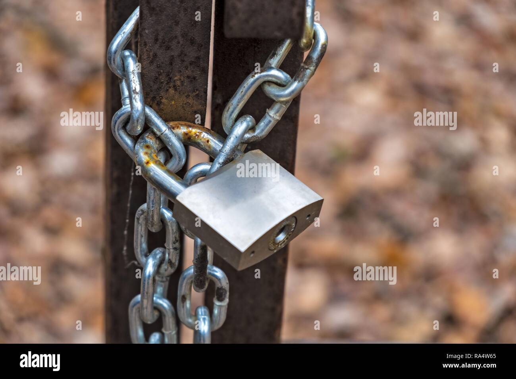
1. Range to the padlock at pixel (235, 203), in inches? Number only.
13.7
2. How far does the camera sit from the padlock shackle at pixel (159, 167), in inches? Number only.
13.6
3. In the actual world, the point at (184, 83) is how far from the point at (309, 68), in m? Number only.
0.058
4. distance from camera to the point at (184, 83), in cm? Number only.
37.3
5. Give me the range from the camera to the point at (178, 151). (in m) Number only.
0.355
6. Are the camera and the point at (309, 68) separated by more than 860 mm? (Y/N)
N.
